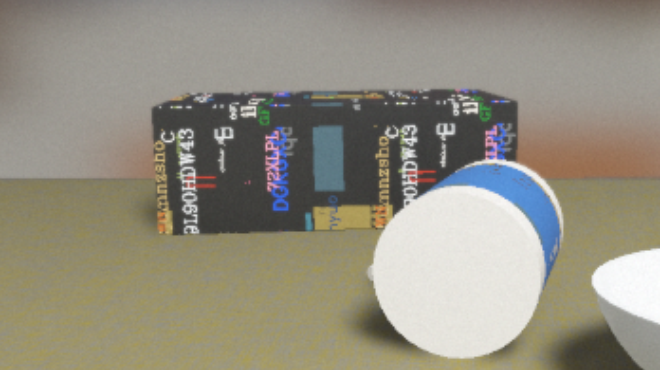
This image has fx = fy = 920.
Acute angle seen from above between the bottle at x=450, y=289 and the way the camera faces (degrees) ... 19
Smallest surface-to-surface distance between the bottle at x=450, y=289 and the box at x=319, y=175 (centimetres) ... 11
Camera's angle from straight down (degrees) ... 81
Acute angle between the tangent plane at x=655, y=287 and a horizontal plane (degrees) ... 62
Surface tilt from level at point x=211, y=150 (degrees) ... 90
